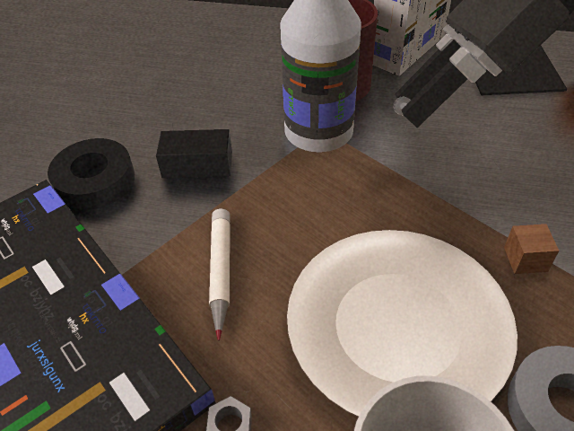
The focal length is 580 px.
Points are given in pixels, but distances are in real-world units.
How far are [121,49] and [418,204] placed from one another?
386 mm

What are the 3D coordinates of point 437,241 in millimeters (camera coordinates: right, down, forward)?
(114, 20, 441)

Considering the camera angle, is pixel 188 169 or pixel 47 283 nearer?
pixel 47 283

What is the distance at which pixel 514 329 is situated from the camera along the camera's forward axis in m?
0.389

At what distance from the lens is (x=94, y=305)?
40.1 cm

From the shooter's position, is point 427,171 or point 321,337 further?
point 427,171

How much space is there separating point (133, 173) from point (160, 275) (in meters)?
0.114

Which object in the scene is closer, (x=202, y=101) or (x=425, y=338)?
(x=425, y=338)

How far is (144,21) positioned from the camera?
696 mm

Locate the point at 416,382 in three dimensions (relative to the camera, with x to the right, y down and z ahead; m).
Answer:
(0.065, 0.083, 0.289)

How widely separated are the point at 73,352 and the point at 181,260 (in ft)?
0.358

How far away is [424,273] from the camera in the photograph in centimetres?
43.2

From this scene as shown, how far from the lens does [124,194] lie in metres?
0.504

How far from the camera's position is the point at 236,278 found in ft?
1.449

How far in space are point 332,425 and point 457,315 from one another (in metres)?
0.120

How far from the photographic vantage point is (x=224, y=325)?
41.5cm

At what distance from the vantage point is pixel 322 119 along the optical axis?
1.656ft
